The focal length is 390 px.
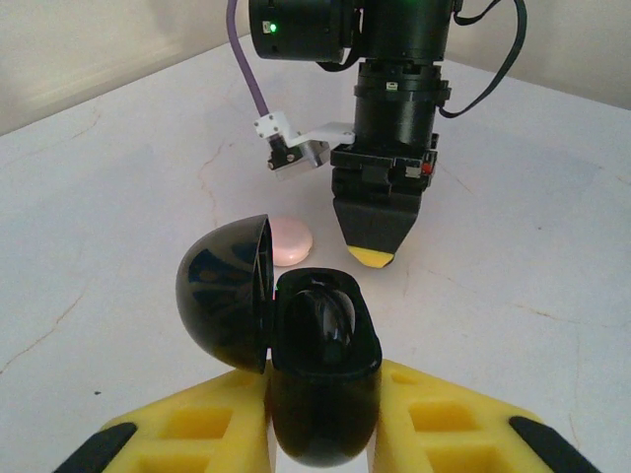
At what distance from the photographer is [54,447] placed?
0.742 feet

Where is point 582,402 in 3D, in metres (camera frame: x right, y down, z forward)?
(0.176, 0.111, 0.254)

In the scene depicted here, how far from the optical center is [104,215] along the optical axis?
0.364 meters

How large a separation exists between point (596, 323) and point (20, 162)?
0.571 metres

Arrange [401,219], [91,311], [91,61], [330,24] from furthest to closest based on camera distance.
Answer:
[91,61] > [91,311] > [401,219] > [330,24]

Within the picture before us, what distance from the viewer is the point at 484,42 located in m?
0.651

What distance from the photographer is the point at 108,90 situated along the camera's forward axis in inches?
22.13

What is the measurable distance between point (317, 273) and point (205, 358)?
208 mm

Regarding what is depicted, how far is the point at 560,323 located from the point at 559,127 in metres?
0.323

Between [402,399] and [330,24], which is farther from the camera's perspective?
[330,24]

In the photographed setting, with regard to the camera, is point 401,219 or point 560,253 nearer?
point 401,219

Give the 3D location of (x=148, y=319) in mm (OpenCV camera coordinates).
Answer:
(-125, 63, 288)

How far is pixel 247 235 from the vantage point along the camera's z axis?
2.97 inches

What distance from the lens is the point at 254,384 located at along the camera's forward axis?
0.075 metres

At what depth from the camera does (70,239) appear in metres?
0.340

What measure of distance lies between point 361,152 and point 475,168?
233 millimetres

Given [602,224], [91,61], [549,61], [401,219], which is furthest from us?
[549,61]

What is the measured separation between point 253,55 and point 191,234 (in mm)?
408

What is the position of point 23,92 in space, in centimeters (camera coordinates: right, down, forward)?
(-36.4, -17.9, 47.6)

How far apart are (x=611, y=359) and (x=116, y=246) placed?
400 mm

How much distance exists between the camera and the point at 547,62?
61.7 centimetres

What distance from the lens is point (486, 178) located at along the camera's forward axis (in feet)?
1.381

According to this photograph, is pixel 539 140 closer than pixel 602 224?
No
